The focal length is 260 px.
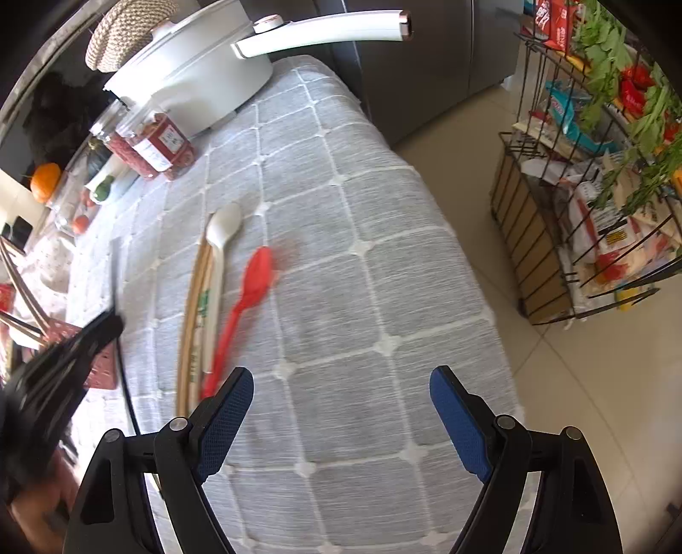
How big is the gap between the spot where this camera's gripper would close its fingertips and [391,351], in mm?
41

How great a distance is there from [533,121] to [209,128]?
1.517ft

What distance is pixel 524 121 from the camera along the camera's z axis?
0.236m

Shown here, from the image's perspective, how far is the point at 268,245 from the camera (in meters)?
0.204

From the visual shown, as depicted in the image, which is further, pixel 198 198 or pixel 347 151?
pixel 198 198

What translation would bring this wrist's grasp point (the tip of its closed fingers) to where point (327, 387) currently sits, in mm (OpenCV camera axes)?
(-11, 19, 33)

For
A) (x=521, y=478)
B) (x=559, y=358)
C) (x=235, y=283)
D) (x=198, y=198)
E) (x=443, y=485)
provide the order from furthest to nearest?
(x=559, y=358), (x=198, y=198), (x=235, y=283), (x=443, y=485), (x=521, y=478)

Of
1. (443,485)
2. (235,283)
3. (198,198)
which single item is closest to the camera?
(443,485)

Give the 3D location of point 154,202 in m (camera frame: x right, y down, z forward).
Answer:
(-0.256, -0.133, 0.272)

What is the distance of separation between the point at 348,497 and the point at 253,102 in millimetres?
449

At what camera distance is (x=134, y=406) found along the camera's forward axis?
0.196 metres

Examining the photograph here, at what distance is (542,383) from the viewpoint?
1.267ft

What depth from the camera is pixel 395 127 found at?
0.486 m

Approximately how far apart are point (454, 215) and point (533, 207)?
22.5 cm

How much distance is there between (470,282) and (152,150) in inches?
14.09

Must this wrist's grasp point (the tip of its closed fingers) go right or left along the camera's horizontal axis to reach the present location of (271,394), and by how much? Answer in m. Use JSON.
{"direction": "left", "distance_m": 0.051}

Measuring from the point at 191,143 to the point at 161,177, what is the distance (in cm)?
6.6

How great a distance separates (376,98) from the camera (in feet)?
1.273

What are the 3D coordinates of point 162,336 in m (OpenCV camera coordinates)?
(-0.174, 0.035, 0.209)

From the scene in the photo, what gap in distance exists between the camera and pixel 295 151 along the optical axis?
22.7 centimetres

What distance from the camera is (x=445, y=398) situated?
0.302ft

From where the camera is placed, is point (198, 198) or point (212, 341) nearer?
point (212, 341)

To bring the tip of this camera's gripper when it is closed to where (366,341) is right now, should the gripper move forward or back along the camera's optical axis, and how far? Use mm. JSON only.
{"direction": "forward", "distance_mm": 35}

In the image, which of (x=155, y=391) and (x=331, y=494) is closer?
(x=331, y=494)

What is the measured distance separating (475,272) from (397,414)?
40.4cm

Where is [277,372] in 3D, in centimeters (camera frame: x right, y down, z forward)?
(-4.5, 5.0, 17.3)

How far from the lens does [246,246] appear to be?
0.209m
